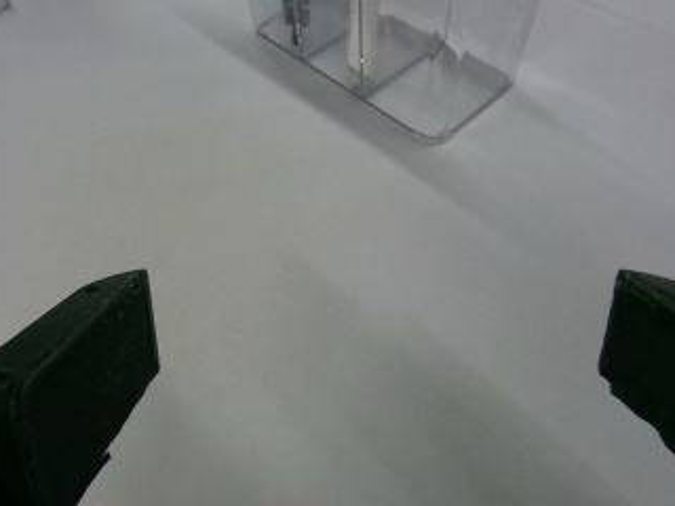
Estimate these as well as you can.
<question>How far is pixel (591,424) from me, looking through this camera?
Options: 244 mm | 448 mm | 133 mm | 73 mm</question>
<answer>133 mm</answer>
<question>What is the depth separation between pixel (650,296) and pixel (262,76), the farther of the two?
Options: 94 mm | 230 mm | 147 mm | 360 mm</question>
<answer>147 mm</answer>
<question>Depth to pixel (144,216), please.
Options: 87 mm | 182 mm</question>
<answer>182 mm</answer>
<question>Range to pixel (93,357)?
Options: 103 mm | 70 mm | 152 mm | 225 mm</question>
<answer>70 mm</answer>
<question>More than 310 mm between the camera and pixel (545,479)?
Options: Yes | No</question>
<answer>No</answer>
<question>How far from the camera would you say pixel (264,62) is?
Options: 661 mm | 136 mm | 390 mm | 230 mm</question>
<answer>230 mm</answer>
